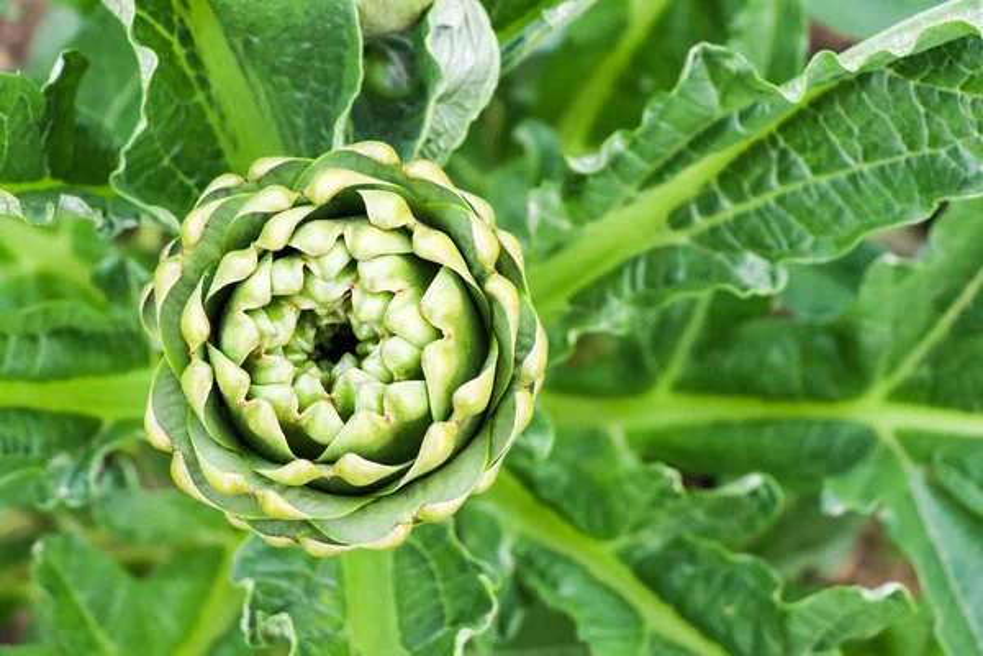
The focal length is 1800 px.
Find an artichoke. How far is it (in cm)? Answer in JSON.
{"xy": [339, 350], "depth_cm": 46.4}
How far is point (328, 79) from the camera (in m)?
0.493
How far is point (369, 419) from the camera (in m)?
0.435
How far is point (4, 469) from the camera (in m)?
0.519
